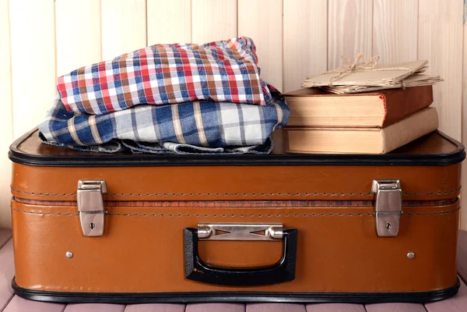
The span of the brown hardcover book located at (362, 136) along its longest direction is 19 cm.
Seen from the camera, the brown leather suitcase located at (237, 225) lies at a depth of 124 cm.
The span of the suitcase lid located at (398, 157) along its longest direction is 56 cm.
